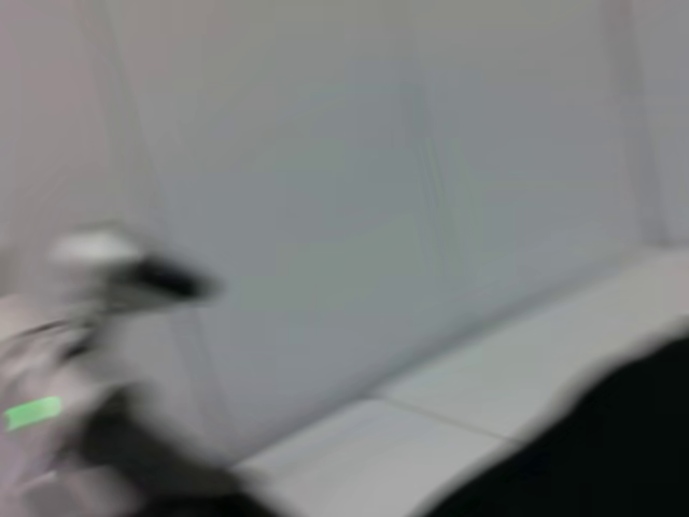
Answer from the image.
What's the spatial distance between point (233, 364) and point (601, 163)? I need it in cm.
64.8 centimeters

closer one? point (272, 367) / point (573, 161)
Point (272, 367)

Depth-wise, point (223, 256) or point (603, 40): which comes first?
Point (223, 256)

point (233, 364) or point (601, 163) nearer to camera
Point (233, 364)

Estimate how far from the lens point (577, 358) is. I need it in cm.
78.7 centimeters

